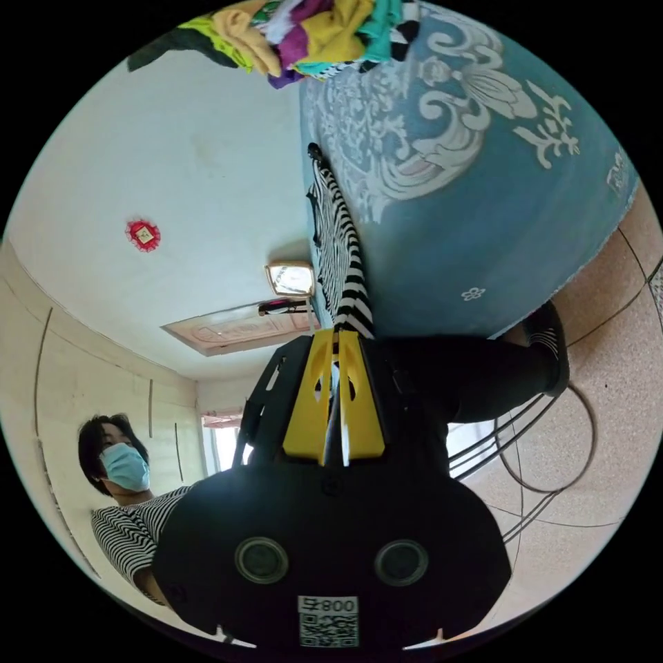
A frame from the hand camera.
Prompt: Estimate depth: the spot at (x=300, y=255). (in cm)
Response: 142.6 centimetres

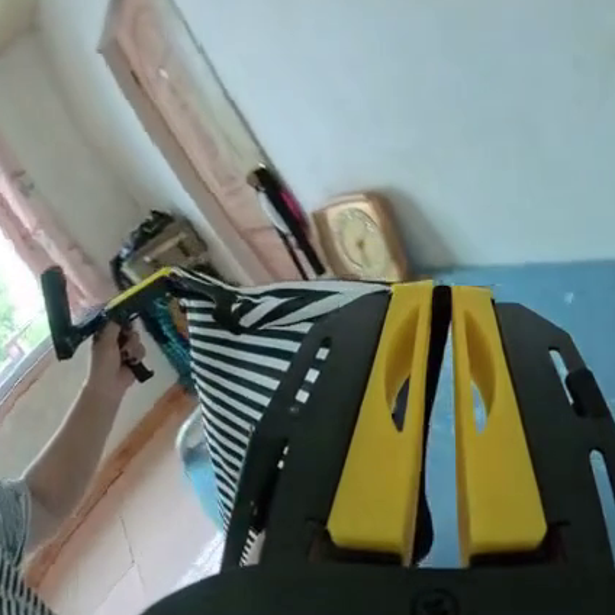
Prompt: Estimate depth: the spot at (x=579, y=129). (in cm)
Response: 69.7 centimetres

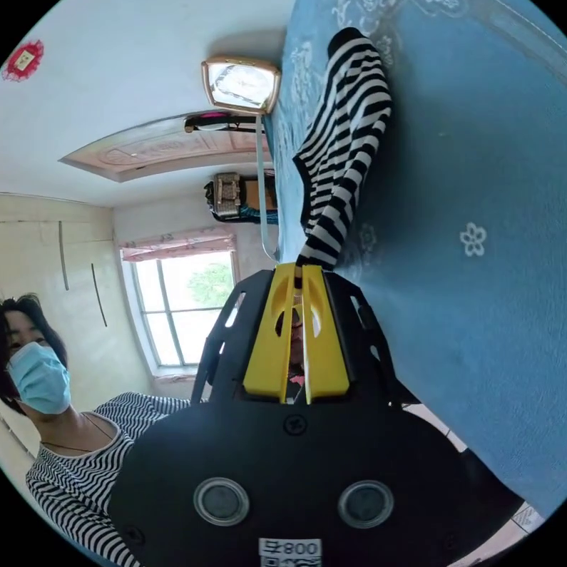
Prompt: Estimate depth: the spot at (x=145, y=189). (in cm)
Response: 239.5 centimetres

